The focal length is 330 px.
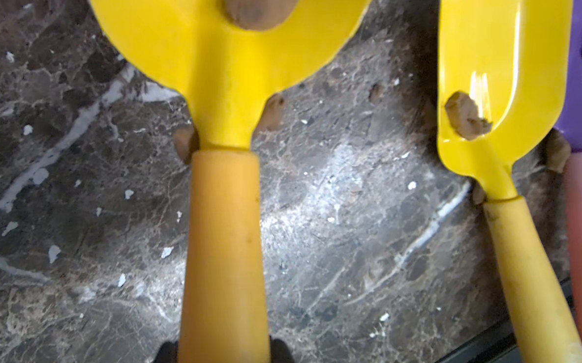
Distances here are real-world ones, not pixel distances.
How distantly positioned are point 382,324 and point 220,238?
0.159m

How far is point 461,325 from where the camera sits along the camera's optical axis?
0.743ft

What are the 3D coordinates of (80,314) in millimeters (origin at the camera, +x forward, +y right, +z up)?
(149, -105, -63)

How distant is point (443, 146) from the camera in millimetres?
193

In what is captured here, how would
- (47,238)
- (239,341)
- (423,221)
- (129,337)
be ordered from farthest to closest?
(423,221)
(129,337)
(47,238)
(239,341)

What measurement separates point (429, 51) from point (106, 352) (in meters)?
0.223

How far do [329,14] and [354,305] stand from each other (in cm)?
15.3

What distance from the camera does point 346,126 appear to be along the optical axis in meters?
0.182

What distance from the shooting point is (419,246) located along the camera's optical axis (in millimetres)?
208

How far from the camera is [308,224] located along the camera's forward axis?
0.183 meters

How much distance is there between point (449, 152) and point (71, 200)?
0.194 metres

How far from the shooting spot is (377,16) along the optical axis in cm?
17.8

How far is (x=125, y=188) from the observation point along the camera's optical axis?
14.8cm

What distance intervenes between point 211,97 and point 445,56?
138 mm

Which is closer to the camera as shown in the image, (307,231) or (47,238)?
(47,238)

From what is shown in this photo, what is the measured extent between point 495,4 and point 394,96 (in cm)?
5.8

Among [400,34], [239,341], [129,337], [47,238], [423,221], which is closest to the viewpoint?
[239,341]

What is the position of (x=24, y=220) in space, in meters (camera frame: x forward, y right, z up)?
(0.134, -0.126, -0.018)

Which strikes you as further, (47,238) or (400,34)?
(400,34)

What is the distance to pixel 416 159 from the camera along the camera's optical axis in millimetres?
198

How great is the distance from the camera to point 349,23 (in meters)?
0.096

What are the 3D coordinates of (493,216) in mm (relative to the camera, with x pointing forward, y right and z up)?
(204, 102, -17)
